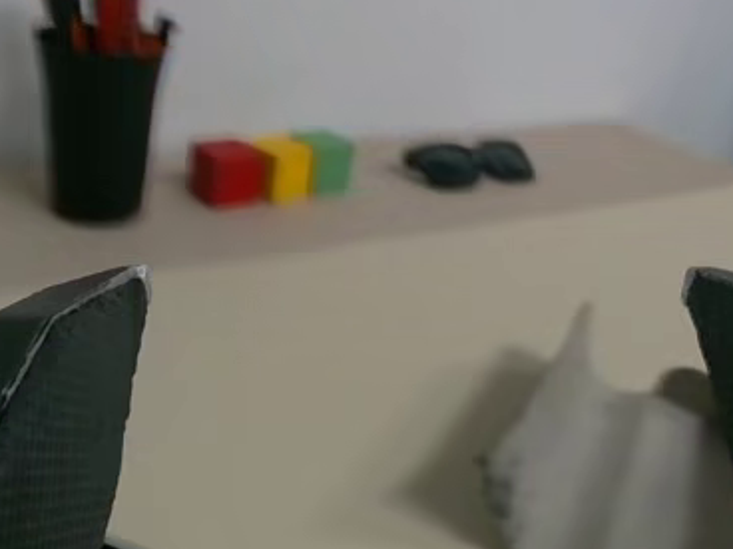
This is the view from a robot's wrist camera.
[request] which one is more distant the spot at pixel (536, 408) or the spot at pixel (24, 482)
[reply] the spot at pixel (536, 408)
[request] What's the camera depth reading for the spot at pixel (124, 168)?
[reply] 48.6 cm
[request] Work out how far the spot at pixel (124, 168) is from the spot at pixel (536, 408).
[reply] 29.6 cm
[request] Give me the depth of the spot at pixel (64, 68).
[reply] 44.6 cm
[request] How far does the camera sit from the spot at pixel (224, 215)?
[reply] 54.1 cm
